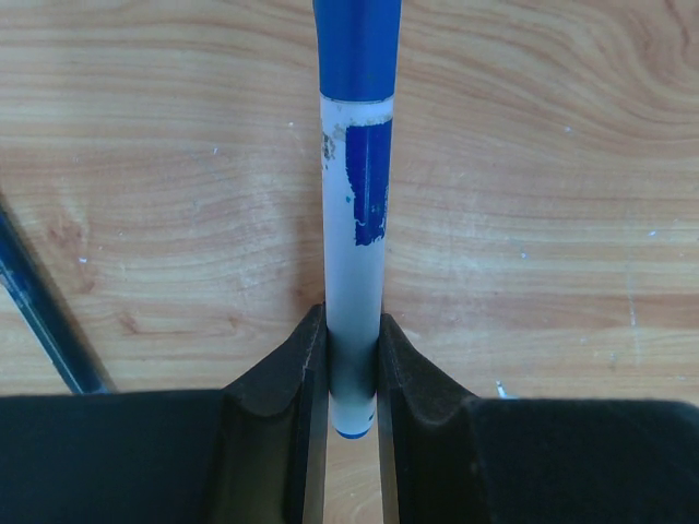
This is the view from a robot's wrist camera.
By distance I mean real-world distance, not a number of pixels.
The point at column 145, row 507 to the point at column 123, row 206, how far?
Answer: 130 millimeters.
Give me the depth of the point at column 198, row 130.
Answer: 132 millimeters.
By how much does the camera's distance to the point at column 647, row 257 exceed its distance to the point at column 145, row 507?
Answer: 120 millimeters.
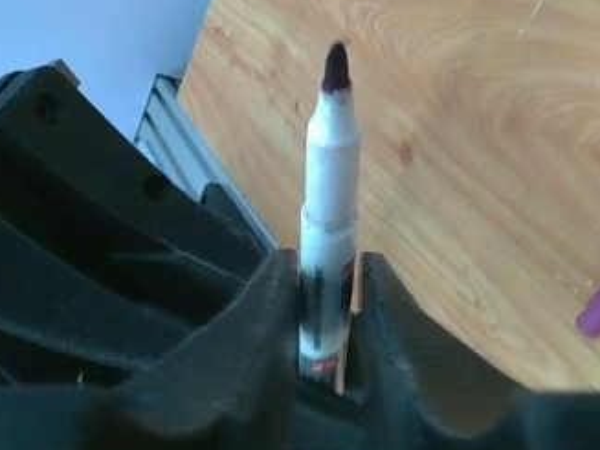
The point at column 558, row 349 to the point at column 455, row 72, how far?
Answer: 155 millimeters.
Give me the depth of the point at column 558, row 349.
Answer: 302 millimeters.
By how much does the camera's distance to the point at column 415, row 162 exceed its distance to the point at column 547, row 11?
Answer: 70 millimeters.
